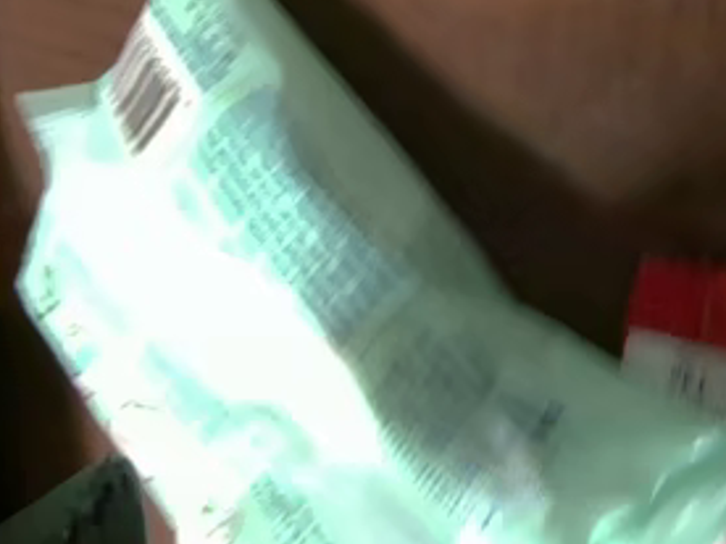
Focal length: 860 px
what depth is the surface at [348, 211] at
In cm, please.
11.5
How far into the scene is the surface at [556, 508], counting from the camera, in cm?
9.8
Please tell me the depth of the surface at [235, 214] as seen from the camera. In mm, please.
120
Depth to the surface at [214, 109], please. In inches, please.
4.9
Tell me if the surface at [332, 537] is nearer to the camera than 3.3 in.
No.
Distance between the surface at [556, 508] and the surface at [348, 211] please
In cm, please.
4.6
